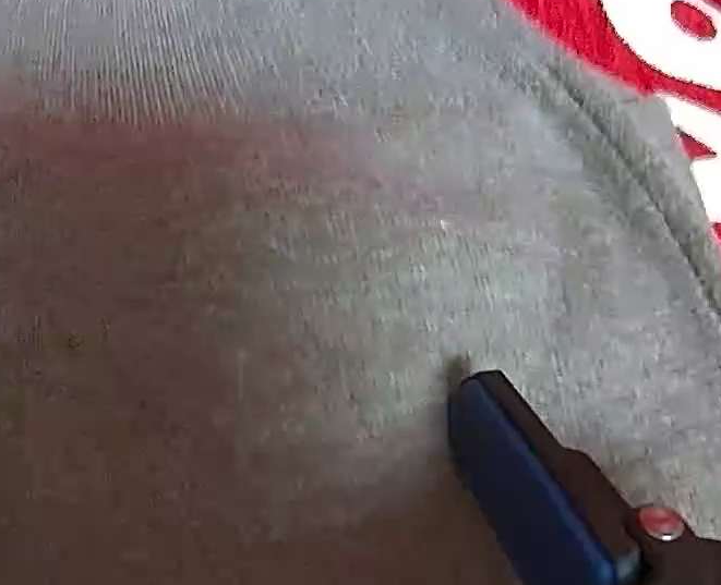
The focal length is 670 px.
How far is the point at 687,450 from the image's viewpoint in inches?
5.81

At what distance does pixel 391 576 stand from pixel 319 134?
0.10m

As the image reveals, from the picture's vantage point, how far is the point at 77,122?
14.4 centimetres

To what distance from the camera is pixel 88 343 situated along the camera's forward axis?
119 mm

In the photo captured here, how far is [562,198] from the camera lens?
169 mm

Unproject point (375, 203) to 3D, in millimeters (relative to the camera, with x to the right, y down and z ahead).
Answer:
(4, -20, 152)

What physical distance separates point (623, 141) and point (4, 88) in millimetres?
169

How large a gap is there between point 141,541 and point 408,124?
0.385ft

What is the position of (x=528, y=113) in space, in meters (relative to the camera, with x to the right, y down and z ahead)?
(0.049, -0.048, 0.183)

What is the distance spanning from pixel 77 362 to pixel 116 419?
1.3 cm

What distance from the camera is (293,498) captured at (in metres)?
0.12

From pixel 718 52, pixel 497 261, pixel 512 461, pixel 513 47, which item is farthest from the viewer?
pixel 718 52

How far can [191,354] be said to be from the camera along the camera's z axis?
0.405 ft

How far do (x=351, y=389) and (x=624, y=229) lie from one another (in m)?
0.09

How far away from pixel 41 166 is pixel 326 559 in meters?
0.10

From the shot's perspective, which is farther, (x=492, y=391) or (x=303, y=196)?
(x=303, y=196)

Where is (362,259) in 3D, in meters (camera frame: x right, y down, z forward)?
(0.000, -0.007, 0.143)

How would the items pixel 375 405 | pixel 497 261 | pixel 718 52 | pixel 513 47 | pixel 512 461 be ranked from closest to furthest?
pixel 512 461, pixel 375 405, pixel 497 261, pixel 513 47, pixel 718 52

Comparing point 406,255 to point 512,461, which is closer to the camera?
point 512,461

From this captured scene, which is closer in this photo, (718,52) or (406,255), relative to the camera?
(406,255)

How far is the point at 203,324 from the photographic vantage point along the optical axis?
0.13 meters

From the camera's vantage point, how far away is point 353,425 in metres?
0.13

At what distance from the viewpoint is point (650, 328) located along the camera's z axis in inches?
6.22
